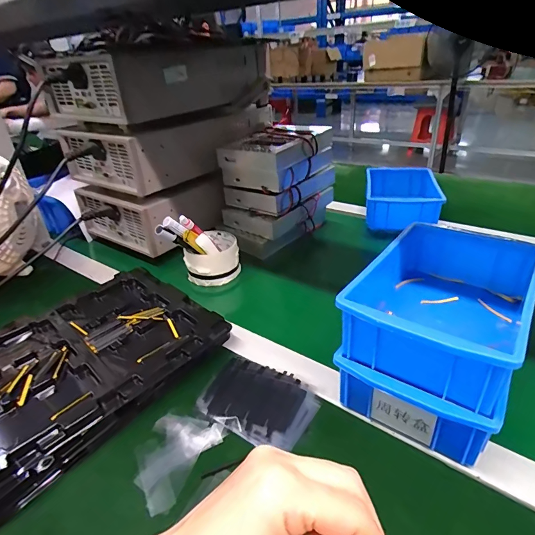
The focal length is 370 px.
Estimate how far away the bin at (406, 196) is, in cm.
73.8
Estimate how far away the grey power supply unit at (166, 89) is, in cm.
62.7
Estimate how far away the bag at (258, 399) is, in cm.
36.9
